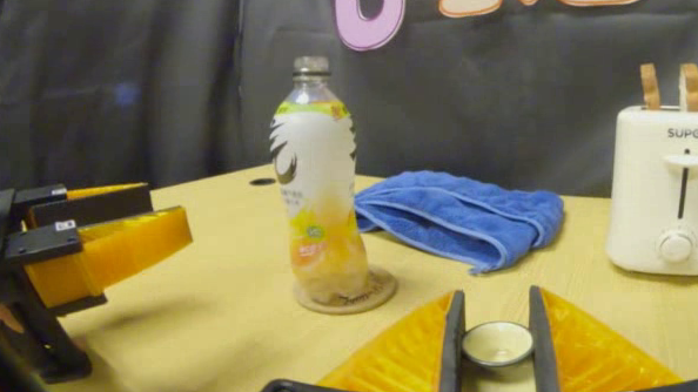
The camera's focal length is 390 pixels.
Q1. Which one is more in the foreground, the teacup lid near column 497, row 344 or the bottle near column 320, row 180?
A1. The teacup lid

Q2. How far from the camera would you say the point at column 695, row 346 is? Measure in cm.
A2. 16.5 centimeters

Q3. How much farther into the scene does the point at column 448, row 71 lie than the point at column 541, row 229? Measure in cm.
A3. 30.3 centimeters

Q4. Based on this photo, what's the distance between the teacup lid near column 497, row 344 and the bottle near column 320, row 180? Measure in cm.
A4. 18.9 centimeters

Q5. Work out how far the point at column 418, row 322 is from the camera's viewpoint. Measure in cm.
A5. 12.5 centimeters

